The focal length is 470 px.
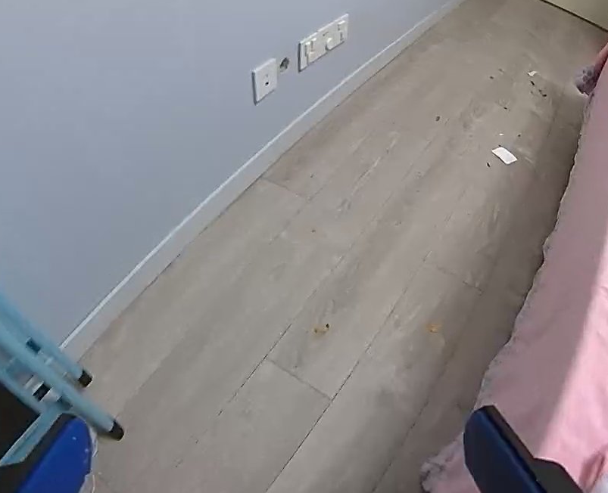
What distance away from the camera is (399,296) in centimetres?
105.1

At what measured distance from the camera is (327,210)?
1209 mm

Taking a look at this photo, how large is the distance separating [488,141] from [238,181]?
2.729 feet

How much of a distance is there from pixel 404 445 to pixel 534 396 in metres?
0.412

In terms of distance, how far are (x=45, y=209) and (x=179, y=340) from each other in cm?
42.3

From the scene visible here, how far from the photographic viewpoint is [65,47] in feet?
1.889

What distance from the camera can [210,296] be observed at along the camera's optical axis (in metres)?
1.039

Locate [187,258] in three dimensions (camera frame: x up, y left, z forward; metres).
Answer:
(-0.028, 0.282, 1.101)

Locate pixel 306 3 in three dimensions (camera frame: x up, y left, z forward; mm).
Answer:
(619, -13, 1063)

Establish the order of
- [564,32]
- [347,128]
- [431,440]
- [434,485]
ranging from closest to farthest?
[434,485], [431,440], [347,128], [564,32]

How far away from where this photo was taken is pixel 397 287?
1.064 metres

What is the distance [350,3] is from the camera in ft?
4.094

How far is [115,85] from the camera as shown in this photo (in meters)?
0.703

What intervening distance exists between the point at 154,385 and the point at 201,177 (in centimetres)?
47.7

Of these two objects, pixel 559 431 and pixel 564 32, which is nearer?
pixel 559 431

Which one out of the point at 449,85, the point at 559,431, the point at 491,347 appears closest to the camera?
the point at 559,431

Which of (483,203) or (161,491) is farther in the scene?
(483,203)

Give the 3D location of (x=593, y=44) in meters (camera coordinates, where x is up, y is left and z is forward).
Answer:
(1.223, -1.701, 2.142)

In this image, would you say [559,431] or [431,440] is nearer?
[559,431]

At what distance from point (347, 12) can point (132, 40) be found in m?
0.795

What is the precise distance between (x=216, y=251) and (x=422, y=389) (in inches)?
22.75

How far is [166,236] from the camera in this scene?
1033 millimetres

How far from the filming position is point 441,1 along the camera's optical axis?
6.342ft
